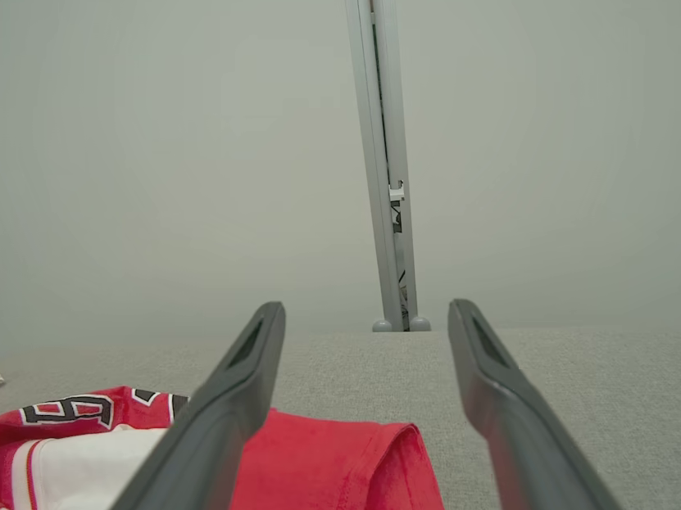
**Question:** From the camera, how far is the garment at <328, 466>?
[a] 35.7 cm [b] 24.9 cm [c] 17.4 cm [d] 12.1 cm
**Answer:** b

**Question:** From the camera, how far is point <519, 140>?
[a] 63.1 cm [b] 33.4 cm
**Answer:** a

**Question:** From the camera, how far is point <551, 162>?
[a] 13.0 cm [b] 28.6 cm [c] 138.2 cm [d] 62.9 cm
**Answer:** d

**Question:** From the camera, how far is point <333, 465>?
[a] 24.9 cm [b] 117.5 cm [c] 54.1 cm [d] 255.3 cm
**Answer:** a

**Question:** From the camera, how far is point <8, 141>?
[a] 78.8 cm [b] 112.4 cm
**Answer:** a

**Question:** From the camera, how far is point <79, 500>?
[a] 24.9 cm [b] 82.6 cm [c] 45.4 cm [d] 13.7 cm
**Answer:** a

